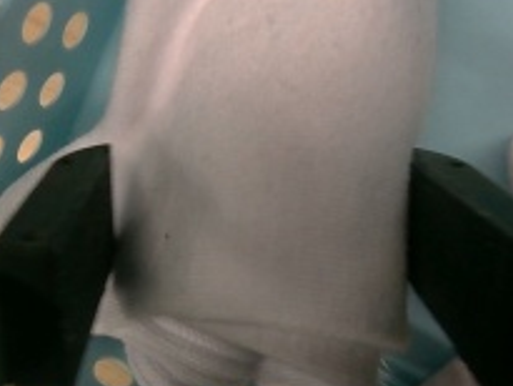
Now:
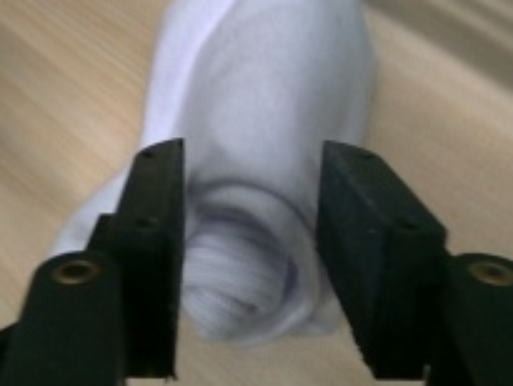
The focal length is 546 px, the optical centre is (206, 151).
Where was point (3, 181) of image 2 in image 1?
out of view
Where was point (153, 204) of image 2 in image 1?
on the gripper
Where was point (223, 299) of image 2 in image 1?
moved
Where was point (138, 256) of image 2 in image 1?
on the gripper
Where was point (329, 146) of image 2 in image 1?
on the gripper
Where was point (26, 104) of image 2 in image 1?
out of view
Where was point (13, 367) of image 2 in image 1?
on the gripper
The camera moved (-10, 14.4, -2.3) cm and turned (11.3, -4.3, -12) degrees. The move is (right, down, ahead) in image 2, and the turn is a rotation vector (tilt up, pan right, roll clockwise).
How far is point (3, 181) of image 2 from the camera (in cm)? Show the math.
Same point in image 1: out of view, so can't triangulate
Estimated depth ~ 21.1 cm
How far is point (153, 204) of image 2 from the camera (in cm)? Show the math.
Same point in image 1: it moves with the camera, so can't triangulate
Estimated depth ~ 8.0 cm
